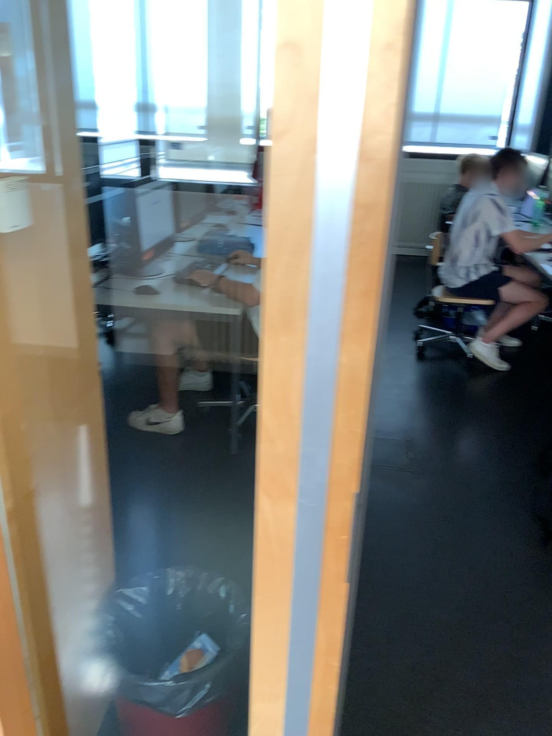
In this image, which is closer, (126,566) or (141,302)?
(126,566)

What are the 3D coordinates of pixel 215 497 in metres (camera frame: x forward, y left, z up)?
(2.58, 0.25, -0.58)

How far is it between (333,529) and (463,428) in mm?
2603

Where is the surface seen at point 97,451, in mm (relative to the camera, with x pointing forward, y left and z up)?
(1434, 415, -214)

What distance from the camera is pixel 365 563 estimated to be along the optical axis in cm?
221

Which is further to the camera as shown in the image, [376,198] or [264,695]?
[264,695]

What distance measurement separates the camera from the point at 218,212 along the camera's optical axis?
437 centimetres

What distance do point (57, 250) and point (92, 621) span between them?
3.00 feet

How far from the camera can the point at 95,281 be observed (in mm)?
2908

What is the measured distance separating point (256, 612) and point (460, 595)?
1465 mm

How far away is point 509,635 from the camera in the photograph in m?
1.95

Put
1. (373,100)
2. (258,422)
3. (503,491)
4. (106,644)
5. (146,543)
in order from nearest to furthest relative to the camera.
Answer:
1. (373,100)
2. (258,422)
3. (106,644)
4. (146,543)
5. (503,491)

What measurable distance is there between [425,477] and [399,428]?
453 millimetres

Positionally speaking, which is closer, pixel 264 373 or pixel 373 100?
pixel 373 100

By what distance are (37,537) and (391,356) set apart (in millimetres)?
3294

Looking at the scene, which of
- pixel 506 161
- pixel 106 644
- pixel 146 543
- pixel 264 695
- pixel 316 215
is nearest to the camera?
pixel 316 215

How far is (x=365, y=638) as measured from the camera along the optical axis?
190 cm

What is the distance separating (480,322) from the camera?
4.15 meters

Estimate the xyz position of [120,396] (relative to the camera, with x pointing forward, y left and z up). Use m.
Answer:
(2.81, 0.71, -0.17)

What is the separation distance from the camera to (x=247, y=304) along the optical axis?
269cm

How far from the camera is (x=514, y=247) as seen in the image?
13.3ft

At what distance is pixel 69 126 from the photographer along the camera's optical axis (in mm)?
1109

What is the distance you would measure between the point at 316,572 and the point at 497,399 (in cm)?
299
